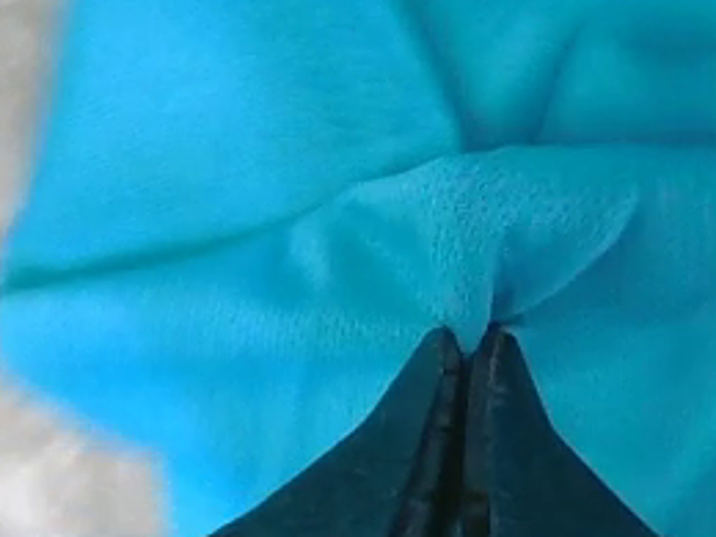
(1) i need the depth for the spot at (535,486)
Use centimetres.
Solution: 9.0 centimetres
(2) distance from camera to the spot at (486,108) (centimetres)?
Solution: 16.3 centimetres
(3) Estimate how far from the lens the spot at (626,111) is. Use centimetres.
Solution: 15.7 centimetres
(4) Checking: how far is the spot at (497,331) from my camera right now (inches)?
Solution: 5.6 inches
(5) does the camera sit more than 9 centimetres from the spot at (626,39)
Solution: yes
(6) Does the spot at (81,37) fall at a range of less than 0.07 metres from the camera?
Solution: no
